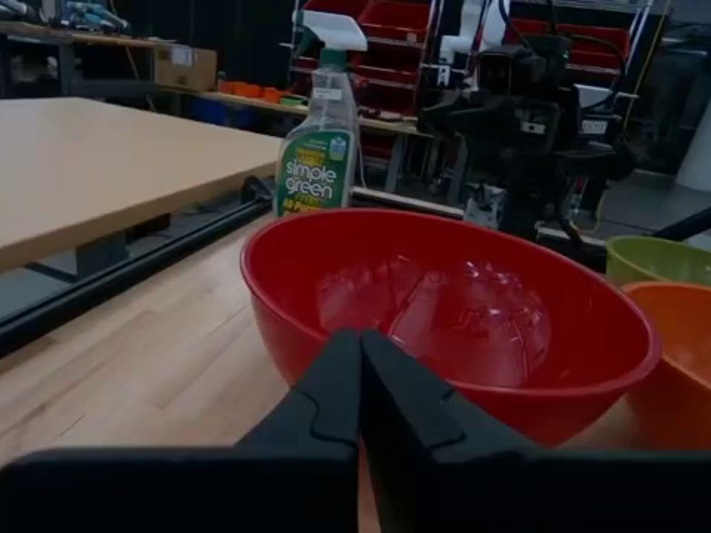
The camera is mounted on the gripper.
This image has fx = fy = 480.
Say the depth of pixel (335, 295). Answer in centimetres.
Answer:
39 cm.
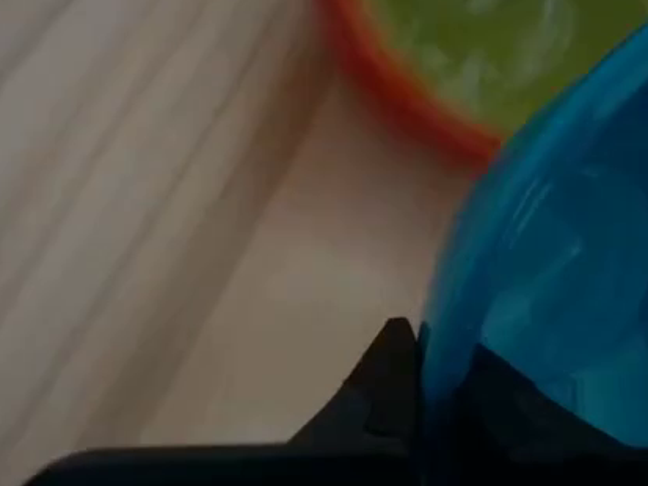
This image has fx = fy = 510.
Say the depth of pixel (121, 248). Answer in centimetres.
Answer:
28 cm.
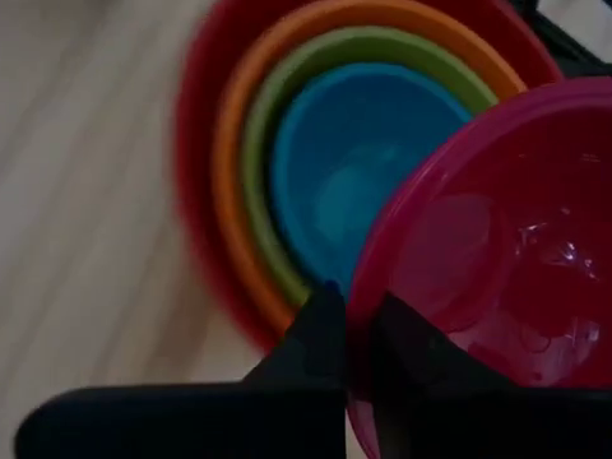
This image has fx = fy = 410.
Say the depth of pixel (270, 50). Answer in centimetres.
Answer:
20 cm.
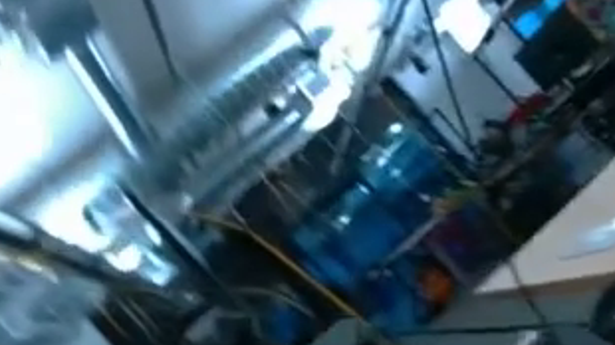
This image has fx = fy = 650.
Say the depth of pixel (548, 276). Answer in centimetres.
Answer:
99 cm.
